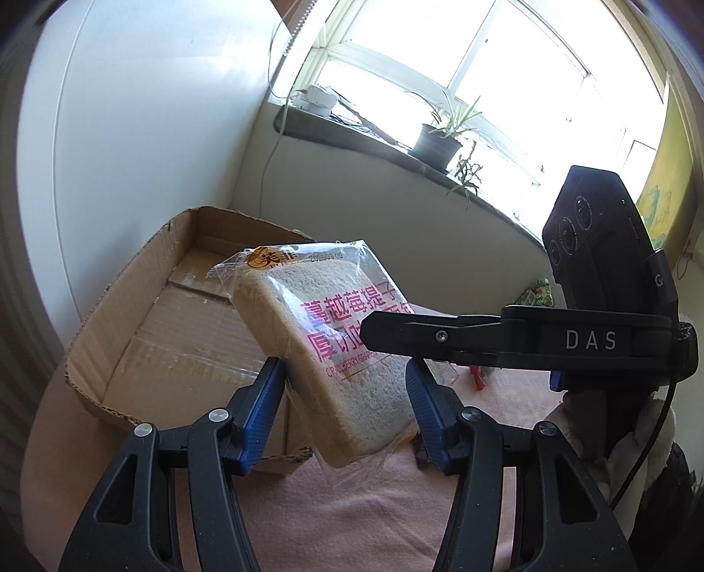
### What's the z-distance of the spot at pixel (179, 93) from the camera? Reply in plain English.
Roughly 0.200 m from the viewpoint.

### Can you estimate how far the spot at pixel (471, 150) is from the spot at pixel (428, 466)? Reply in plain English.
The distance is about 0.715 m.

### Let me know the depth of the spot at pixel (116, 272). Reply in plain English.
About 0.220 m from the camera.

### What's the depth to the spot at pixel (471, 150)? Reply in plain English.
About 0.597 m.

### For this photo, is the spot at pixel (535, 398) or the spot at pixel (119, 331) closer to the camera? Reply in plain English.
The spot at pixel (119, 331) is nearer.

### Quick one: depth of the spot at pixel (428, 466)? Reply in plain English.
That's 0.211 m.

